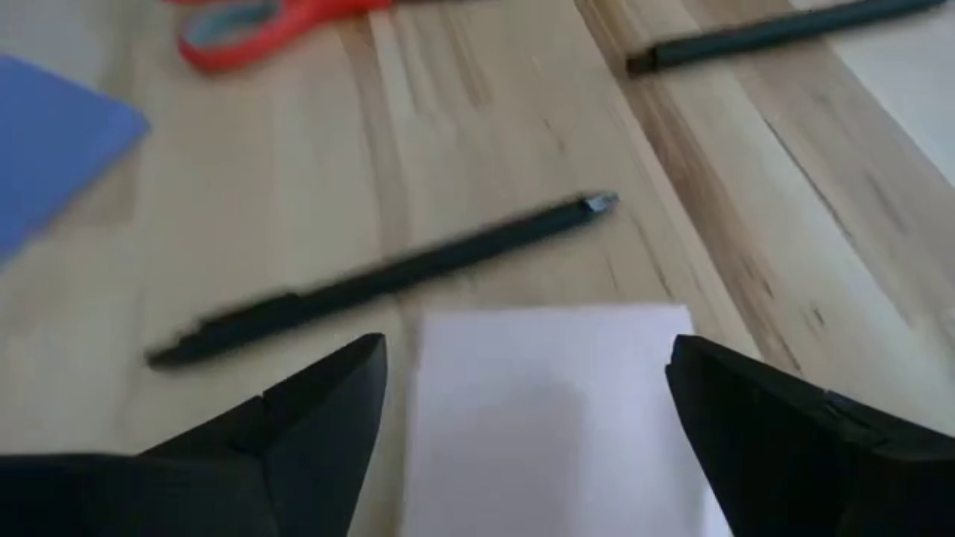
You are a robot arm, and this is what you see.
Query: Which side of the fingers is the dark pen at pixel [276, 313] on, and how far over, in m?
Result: 0.071 m to the left
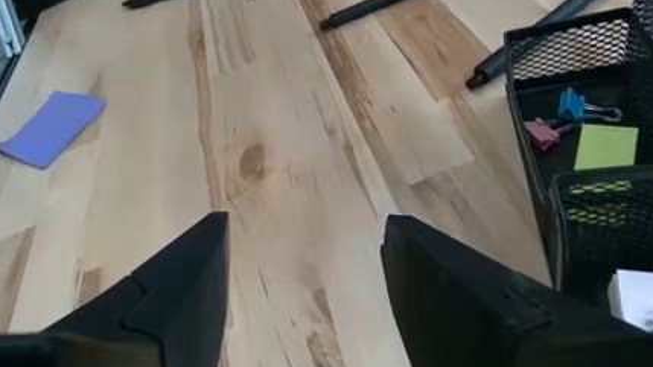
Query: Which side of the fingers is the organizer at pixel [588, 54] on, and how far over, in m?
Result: 0.144 m to the right
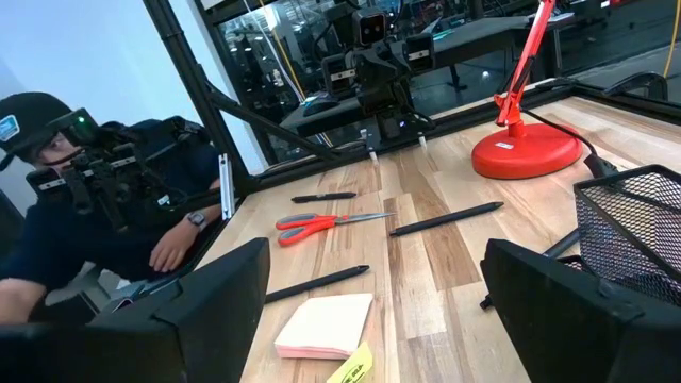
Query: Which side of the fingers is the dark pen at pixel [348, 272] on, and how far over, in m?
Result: 0.010 m to the left
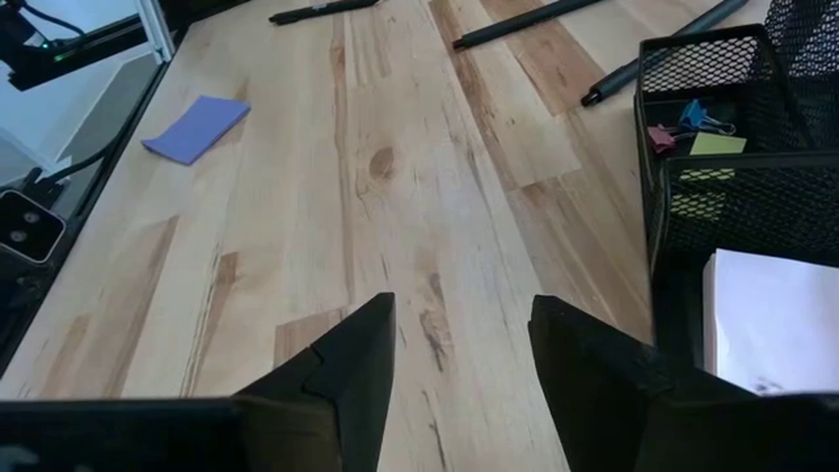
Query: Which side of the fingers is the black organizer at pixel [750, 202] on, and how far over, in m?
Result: 0.099 m to the right
